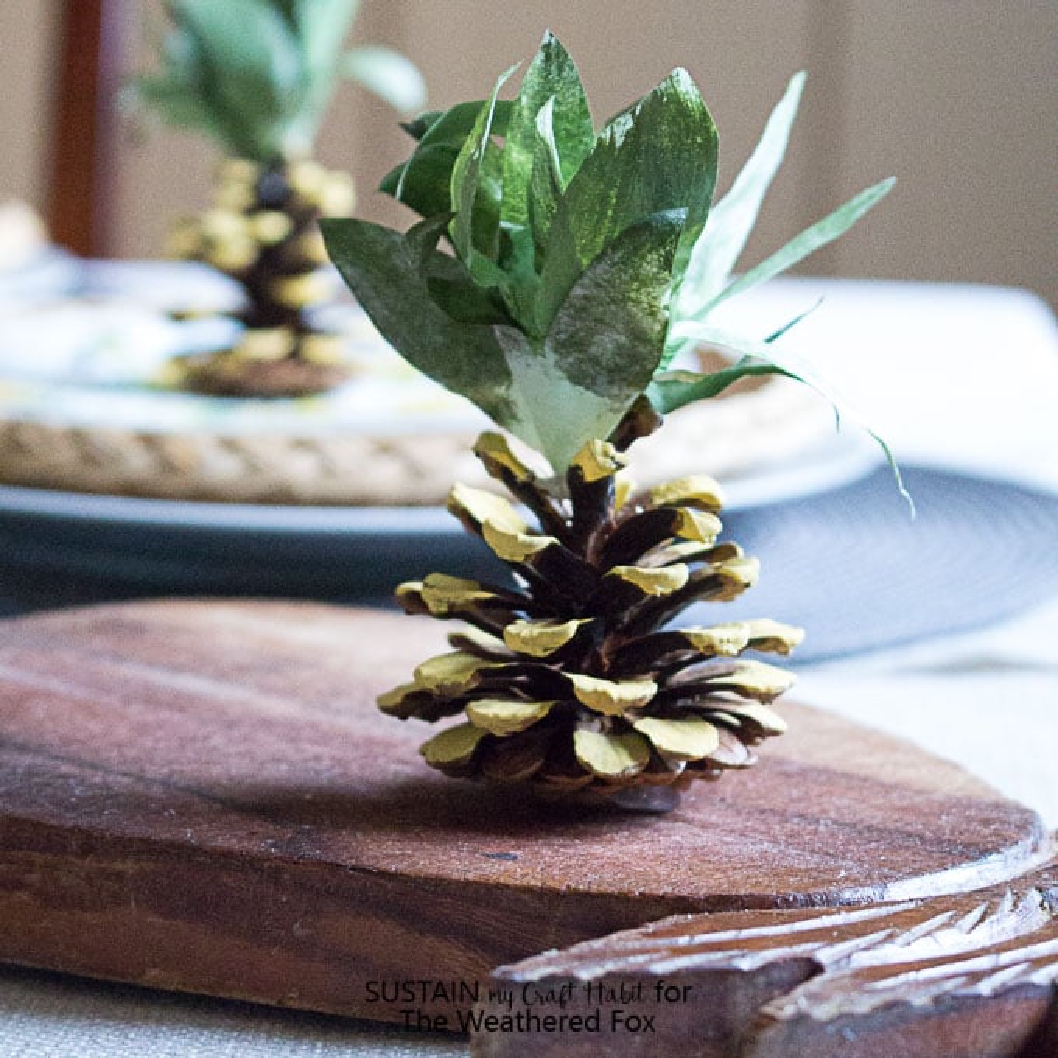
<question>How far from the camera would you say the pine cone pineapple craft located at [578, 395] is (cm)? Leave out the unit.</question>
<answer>43.8</answer>
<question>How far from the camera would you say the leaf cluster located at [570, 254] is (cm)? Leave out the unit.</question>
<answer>41.5</answer>
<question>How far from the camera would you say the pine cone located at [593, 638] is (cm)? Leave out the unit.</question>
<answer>44.9</answer>
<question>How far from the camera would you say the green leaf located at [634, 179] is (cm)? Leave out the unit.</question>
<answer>41.9</answer>
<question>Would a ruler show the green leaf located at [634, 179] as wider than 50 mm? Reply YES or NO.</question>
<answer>NO</answer>
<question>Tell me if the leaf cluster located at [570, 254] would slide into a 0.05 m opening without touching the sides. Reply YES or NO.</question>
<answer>NO</answer>
